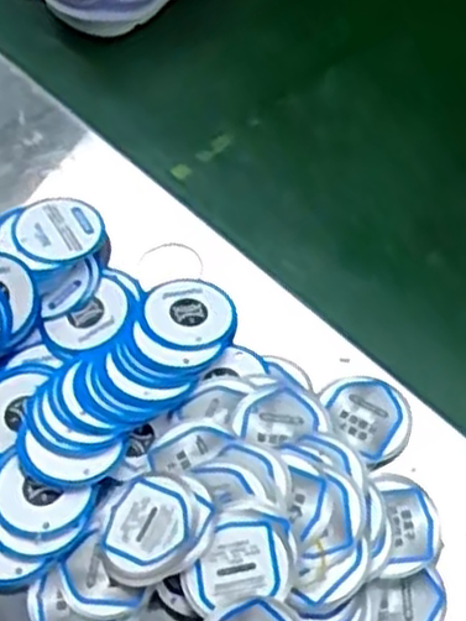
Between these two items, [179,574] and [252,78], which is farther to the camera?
[252,78]

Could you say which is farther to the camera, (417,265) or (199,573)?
(417,265)

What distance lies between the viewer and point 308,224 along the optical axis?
1.715ft

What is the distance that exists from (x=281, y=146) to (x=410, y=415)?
206mm

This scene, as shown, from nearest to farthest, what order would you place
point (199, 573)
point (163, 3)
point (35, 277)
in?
point (199, 573)
point (35, 277)
point (163, 3)

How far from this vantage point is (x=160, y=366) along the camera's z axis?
0.45 meters

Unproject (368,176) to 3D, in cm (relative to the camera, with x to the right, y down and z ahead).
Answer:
(8.1, -7.9, 54.3)

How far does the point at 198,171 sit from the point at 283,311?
0.420 ft

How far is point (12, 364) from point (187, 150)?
0.18 meters

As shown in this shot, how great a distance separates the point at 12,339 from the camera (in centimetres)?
47.0

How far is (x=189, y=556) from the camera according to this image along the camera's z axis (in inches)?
15.25

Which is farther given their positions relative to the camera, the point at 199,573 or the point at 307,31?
the point at 307,31

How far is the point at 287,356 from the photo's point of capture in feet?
1.51

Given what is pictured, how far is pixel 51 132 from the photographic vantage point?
552mm

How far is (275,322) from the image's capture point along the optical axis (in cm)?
47.3

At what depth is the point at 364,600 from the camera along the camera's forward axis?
38.2 cm

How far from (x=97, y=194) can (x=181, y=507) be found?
19.8cm

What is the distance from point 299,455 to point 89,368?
0.12 meters

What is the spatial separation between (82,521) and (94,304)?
118mm

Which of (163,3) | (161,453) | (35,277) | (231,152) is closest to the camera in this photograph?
(161,453)

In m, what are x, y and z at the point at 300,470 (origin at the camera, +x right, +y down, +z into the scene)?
(0.031, 0.074, 0.409)

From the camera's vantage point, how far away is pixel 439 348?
471 mm

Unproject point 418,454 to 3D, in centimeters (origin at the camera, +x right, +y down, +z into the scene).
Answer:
(8.8, 6.9, 42.2)
